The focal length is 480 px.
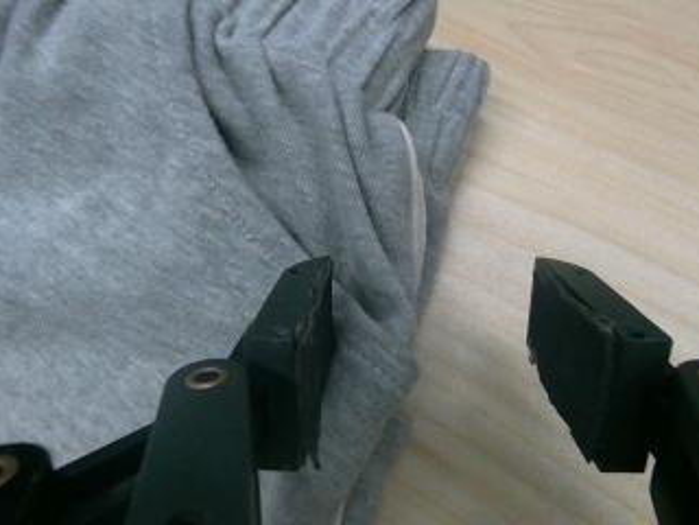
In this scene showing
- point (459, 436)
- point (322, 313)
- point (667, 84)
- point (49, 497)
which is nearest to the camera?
point (49, 497)

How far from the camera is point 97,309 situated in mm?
104

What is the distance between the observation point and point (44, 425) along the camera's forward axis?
98mm

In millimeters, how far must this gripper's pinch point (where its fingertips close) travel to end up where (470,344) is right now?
21

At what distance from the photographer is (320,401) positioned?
0.276ft

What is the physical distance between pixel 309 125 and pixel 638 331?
8.6 cm

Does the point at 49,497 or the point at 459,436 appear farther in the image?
the point at 459,436

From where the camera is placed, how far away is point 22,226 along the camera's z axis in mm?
115

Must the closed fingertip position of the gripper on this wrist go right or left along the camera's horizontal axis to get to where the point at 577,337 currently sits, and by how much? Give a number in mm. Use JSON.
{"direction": "right", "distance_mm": 18}

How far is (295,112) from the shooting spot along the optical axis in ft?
0.401

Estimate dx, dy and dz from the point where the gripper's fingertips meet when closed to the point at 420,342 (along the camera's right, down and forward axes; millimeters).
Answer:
(0, 14, 10)

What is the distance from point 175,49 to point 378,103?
5.5 centimetres

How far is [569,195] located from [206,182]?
99 millimetres

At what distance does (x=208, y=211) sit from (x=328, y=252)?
29 mm

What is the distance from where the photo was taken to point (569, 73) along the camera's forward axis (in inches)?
6.00

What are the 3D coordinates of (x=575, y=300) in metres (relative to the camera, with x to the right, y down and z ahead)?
(0.038, 0.006, 0.077)

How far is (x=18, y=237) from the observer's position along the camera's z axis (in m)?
0.113

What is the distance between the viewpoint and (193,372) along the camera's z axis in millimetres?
69

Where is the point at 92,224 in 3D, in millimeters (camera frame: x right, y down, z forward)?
(-58, -9, 112)

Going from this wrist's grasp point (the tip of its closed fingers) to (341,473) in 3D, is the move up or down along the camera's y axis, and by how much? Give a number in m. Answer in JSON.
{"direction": "down", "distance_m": 0.033}

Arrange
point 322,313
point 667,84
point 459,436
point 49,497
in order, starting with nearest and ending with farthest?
point 49,497 < point 322,313 < point 459,436 < point 667,84

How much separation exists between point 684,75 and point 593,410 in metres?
0.136

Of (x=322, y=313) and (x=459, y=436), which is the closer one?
(x=322, y=313)

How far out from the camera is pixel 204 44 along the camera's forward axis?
13.4cm

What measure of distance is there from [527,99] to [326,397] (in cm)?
11.6

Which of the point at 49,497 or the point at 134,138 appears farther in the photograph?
the point at 134,138

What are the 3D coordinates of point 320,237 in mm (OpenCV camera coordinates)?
(-7, -6, 113)
